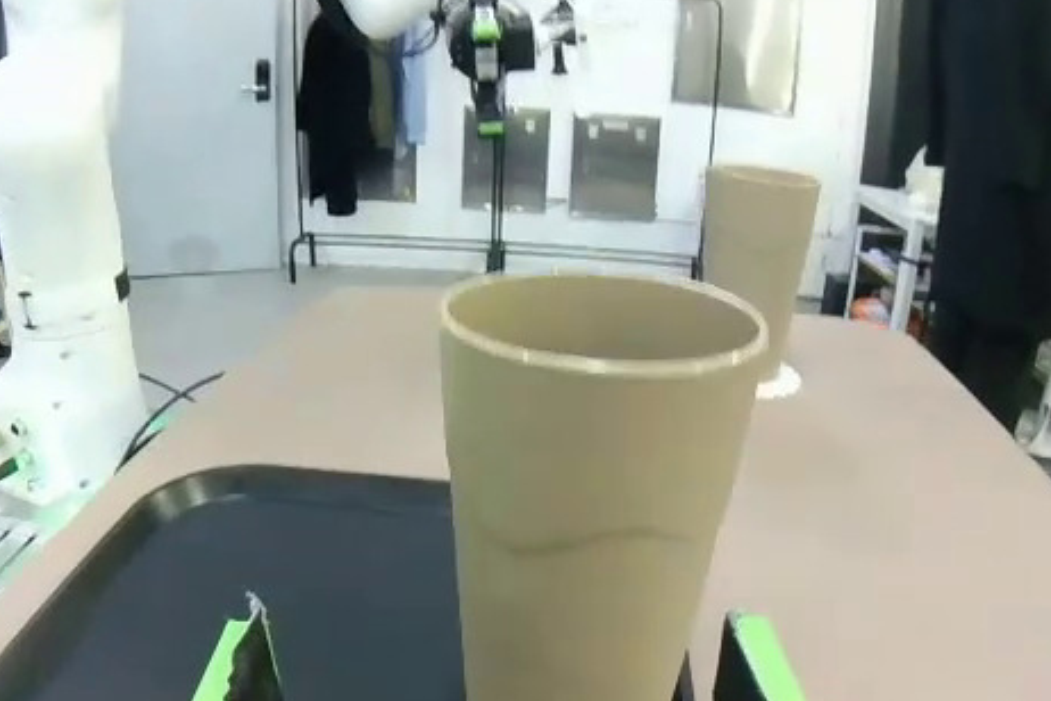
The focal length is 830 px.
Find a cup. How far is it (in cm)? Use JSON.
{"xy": [597, 390], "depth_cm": 17.4}
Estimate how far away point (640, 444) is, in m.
0.180
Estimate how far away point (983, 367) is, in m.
1.839
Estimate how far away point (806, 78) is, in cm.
354.7
